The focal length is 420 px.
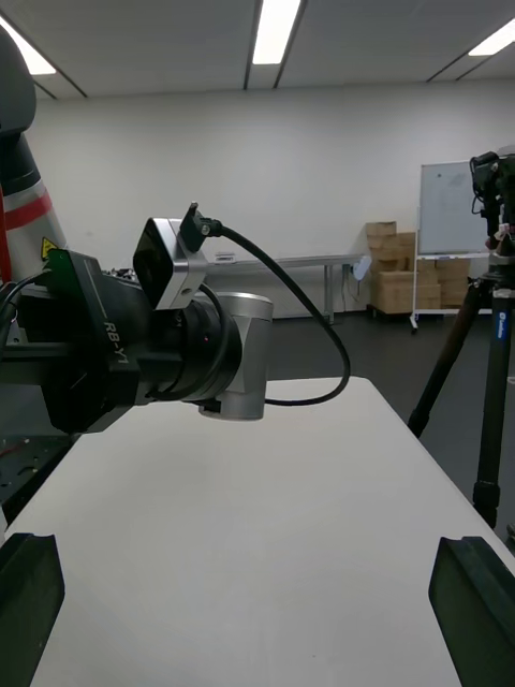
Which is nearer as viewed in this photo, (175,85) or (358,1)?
(358,1)

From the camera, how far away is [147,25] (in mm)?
3433

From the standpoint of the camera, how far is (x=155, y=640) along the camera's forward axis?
44.9 centimetres

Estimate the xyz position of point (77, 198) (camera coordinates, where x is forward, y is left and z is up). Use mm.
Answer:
(4992, 2069, 1747)

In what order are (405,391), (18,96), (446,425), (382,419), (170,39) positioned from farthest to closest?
(170,39) > (405,391) > (446,425) > (382,419) > (18,96)

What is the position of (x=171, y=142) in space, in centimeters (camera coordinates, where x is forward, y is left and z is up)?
(490.9, 94.1, 237.0)

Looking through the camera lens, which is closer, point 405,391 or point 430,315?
point 405,391

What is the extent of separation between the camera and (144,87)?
4.643m

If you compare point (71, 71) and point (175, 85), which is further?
point (175, 85)

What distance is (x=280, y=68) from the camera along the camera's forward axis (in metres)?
4.331

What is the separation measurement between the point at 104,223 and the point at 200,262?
5.305m

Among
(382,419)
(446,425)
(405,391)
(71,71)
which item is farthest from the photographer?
(71,71)

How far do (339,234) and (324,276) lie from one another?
533 millimetres

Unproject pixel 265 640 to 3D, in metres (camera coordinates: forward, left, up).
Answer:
(0.442, -0.015, -0.314)

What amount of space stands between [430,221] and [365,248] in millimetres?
1053

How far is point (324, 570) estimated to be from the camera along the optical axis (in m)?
0.533

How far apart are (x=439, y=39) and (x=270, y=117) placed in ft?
6.019

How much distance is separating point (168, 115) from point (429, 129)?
3.075 meters

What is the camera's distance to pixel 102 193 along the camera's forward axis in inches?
196.46

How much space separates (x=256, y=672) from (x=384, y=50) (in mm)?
5056

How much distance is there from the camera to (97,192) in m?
4.987

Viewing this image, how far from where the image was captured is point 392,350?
13.275ft

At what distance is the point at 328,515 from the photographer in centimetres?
63.9
